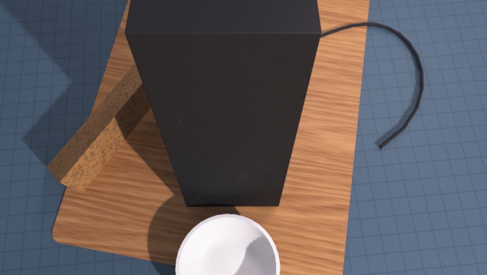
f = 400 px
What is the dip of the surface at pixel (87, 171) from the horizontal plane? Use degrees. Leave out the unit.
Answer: 90
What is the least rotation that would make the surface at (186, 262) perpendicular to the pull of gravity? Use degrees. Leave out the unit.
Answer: 59
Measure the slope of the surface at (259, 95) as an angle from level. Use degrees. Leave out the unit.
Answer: 79
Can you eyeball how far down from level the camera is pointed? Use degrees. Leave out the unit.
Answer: 72
